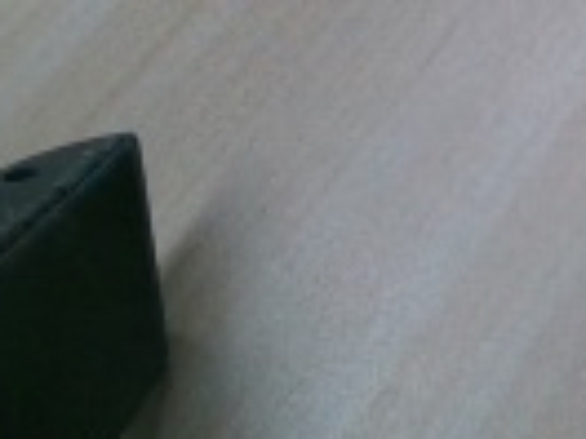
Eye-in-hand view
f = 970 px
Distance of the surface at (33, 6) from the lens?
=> 12.4 centimetres
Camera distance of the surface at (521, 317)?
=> 9.8 centimetres
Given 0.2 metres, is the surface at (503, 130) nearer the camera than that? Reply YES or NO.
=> YES
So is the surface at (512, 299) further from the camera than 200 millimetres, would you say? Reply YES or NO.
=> NO
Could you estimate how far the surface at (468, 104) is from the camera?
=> 10.7 centimetres
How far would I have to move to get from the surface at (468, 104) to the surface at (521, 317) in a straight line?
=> 2.5 centimetres
